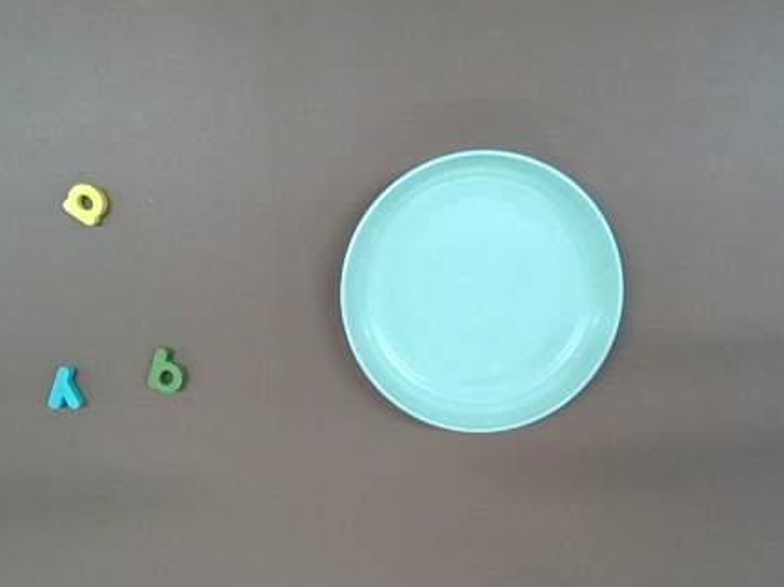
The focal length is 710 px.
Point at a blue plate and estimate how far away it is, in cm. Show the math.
Location: (484, 284)
Edge pixels: (341, 291), (623, 291)
Apparent span = 623 - 341 = 282 px
Physical span ≈ 19.9 cm
Depth = focal length · physical span / apparent span = 710 · 19.9 / 282 = 50.1 cm
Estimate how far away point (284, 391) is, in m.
0.539
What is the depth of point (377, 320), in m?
0.516
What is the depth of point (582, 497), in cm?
56.3
